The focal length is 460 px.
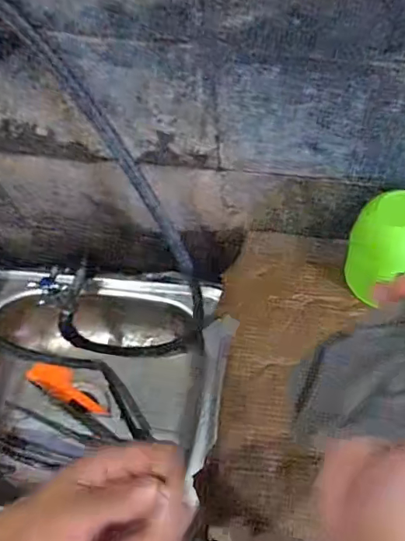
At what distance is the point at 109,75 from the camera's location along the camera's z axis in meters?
0.50

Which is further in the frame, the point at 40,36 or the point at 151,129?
the point at 151,129

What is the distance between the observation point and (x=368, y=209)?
1.751 feet

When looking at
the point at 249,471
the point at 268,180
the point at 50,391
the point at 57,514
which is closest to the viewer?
the point at 57,514

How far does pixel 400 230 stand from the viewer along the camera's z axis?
1.681 ft

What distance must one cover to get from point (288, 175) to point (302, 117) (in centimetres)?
8.0

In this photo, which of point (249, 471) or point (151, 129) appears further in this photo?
point (151, 129)

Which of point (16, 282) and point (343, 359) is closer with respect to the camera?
point (343, 359)

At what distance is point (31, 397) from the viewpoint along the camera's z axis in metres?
0.80

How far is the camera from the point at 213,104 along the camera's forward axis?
0.51 m

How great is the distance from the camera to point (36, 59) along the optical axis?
49.7cm

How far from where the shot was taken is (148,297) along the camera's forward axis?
0.82m

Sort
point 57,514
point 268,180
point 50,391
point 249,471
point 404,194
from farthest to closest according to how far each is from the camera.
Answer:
1. point 50,391
2. point 268,180
3. point 404,194
4. point 249,471
5. point 57,514

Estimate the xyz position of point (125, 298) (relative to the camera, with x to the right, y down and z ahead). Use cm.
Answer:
(-12.8, 5.4, 82.0)

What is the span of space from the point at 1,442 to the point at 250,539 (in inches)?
18.95

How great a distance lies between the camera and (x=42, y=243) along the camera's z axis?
757 millimetres

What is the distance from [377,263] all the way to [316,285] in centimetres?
8.9

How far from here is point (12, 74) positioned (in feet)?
1.73

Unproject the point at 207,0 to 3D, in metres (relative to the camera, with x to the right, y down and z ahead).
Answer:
(0.009, -0.223, 0.423)

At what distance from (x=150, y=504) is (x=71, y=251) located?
545mm

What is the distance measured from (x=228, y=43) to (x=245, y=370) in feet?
1.08

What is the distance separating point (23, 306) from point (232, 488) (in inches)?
20.94

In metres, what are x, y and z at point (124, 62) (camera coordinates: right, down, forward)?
(-0.070, -0.195, 0.488)
